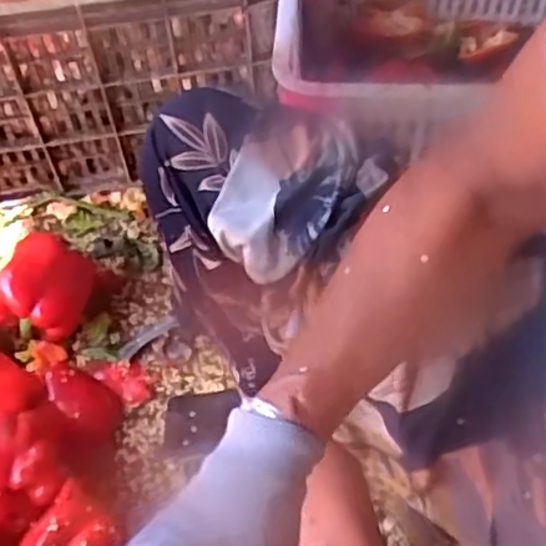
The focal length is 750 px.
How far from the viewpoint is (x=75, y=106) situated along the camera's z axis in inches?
33.60

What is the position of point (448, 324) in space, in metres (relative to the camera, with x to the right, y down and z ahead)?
(0.108, 0.030, 0.459)

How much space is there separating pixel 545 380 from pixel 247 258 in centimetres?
20.9

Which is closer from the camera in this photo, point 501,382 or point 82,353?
point 501,382

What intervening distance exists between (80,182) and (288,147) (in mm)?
512

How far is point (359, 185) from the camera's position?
0.502 metres

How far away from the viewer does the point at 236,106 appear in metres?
0.535

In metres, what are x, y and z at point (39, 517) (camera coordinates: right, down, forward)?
(-0.202, 0.210, 0.697)

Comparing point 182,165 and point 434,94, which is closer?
point 182,165

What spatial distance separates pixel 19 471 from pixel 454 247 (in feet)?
1.528

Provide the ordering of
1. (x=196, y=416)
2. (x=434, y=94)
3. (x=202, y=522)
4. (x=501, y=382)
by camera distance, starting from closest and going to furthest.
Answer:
1. (x=202, y=522)
2. (x=501, y=382)
3. (x=434, y=94)
4. (x=196, y=416)

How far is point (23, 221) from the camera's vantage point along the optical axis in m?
0.948

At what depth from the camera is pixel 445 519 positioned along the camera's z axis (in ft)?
1.692

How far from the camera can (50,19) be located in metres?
0.747

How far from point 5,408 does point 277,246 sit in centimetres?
38.4

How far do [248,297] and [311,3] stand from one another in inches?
21.41

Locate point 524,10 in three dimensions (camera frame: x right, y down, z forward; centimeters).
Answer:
(34.0, -35.6, 96.6)

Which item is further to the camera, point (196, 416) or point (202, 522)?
point (196, 416)

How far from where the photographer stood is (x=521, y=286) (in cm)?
49.9

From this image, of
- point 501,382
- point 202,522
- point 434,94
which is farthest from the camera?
point 434,94

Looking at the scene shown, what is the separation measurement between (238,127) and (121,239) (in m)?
0.447

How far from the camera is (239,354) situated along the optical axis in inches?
22.44

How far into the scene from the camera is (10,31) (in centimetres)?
75.4
